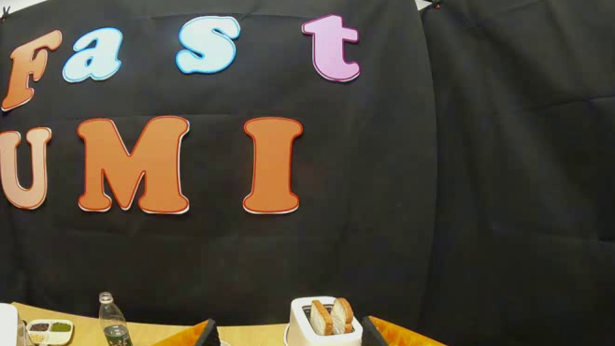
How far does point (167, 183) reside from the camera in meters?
0.78

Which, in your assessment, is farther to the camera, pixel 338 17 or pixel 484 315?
pixel 338 17

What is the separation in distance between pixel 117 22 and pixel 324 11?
0.70m

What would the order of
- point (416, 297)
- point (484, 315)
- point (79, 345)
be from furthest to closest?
point (416, 297) → point (484, 315) → point (79, 345)

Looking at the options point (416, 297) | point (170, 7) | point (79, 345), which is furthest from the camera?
point (416, 297)

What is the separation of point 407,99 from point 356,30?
1.049ft

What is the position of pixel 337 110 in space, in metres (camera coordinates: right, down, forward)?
(0.093, -0.214, 0.893)

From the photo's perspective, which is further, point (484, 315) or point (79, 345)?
point (484, 315)

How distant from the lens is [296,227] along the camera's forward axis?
0.87m

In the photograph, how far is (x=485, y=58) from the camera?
0.77 m

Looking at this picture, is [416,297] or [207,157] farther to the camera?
[416,297]

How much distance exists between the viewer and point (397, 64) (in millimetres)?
937

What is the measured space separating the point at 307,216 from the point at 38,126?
3.109ft

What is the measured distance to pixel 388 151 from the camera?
92.7cm

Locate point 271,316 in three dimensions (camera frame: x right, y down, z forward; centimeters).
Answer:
(-10.9, 51.7, 85.4)

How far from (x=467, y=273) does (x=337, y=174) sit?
0.53 meters

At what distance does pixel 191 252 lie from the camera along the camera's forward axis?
799 millimetres

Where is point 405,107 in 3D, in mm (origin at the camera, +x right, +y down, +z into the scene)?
(324, -249, 939)

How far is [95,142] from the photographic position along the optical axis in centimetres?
72.4

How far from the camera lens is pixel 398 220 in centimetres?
93.5

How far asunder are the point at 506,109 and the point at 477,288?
0.59 meters

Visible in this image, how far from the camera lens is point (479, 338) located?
26.04 inches

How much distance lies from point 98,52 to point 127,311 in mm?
966
